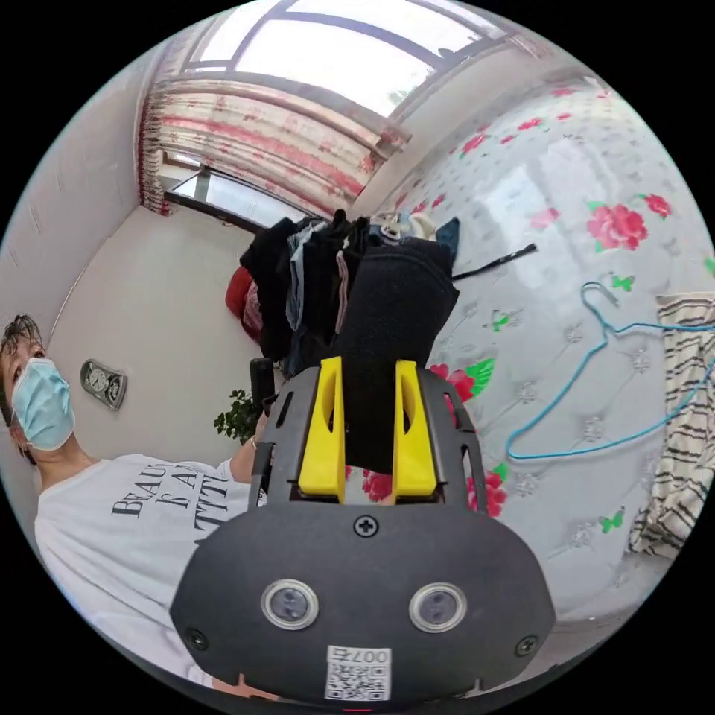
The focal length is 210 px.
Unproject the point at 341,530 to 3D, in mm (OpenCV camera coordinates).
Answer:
(-3, 42, 43)

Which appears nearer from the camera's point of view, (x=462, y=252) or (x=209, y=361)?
(x=462, y=252)

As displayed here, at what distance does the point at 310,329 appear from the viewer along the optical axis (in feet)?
2.865

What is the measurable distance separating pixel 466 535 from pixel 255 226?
2091 millimetres

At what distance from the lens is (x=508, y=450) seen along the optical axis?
26.4cm

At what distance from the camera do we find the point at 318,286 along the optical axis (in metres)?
0.633

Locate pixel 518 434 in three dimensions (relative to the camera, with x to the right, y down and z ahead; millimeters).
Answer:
(260, 112, 261)

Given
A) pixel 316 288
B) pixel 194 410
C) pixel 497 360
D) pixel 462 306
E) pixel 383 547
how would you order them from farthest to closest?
pixel 194 410 > pixel 316 288 > pixel 462 306 > pixel 497 360 > pixel 383 547

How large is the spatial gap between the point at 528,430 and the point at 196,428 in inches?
75.09

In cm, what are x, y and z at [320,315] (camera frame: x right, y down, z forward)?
(-12.6, -18.0, 75.6)

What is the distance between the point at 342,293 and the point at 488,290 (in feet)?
1.443

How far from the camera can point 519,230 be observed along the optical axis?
358 mm

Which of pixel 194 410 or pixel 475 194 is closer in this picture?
pixel 475 194

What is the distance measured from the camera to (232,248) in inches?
60.29

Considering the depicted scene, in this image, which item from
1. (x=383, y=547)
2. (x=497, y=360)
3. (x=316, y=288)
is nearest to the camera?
(x=383, y=547)

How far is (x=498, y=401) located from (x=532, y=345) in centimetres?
11.7

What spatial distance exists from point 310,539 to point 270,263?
0.701 m

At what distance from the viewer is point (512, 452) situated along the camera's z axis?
0.257m

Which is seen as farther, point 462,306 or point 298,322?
point 298,322

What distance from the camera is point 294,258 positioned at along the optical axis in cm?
54.0

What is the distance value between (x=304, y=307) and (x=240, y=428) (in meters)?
0.983

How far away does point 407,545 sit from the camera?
3.9 centimetres

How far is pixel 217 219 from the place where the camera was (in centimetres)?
138.3
